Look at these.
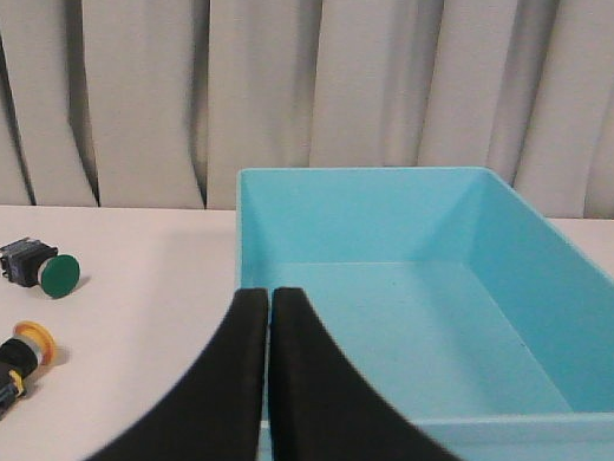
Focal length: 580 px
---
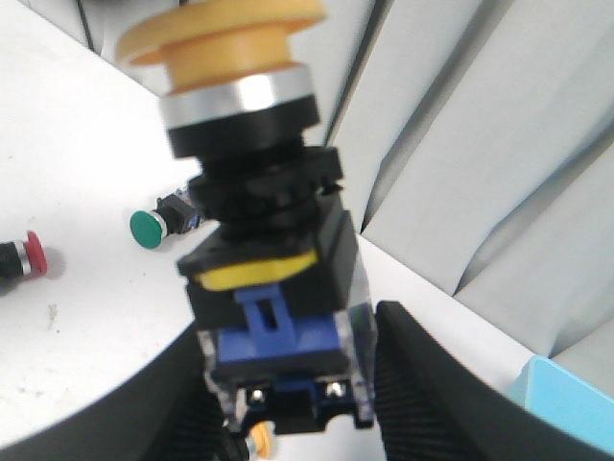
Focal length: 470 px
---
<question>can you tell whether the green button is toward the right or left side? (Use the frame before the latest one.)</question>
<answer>Left.</answer>
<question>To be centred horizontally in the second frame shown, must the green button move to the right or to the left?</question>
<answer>Right.</answer>
